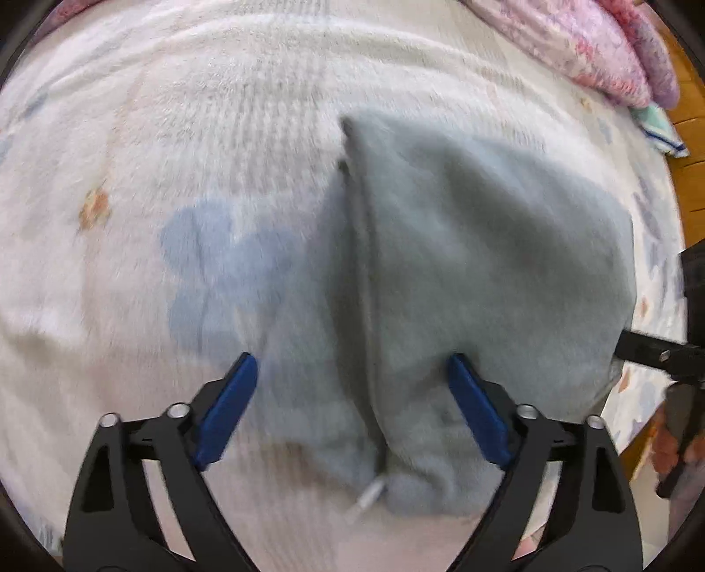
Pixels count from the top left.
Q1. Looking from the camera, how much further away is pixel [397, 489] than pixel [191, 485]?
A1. 0.082 m

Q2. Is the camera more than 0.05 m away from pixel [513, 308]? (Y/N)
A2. Y

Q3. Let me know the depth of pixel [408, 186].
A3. 0.115 m

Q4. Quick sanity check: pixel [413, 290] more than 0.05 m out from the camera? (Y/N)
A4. Y

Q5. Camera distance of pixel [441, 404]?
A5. 0.122 m

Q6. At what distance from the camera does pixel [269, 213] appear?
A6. 0.147 m

